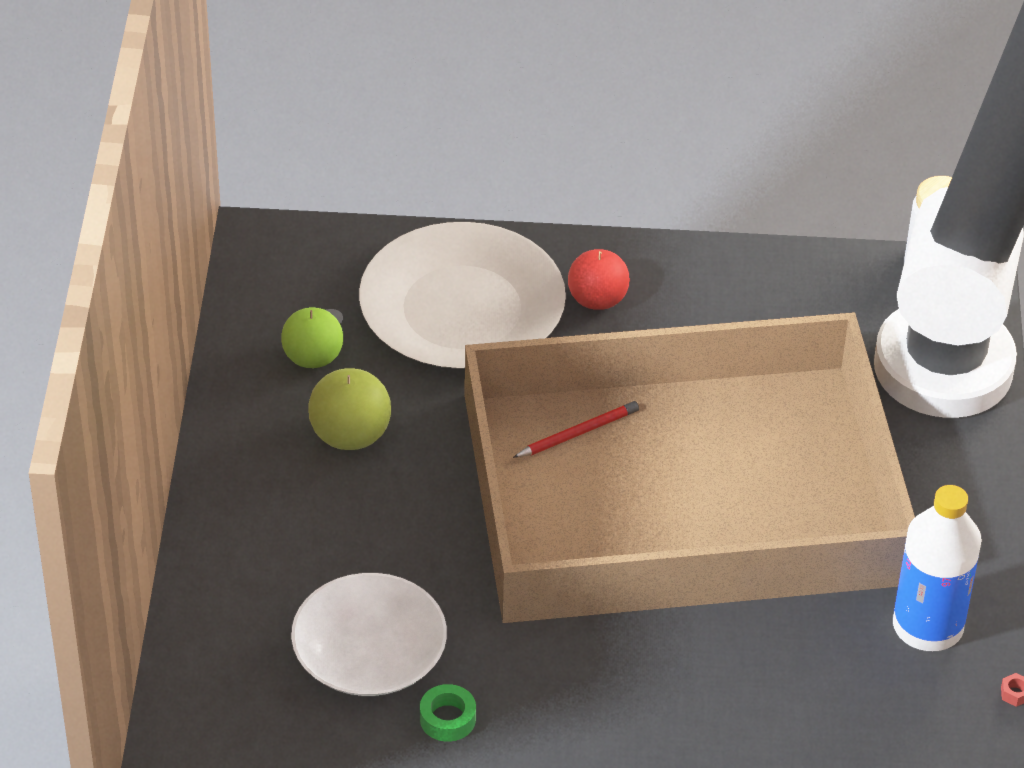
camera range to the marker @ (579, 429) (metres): 3.13
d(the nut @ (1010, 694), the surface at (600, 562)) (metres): 0.40
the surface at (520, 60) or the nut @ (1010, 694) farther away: surface at (520, 60)
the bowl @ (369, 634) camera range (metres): 2.96
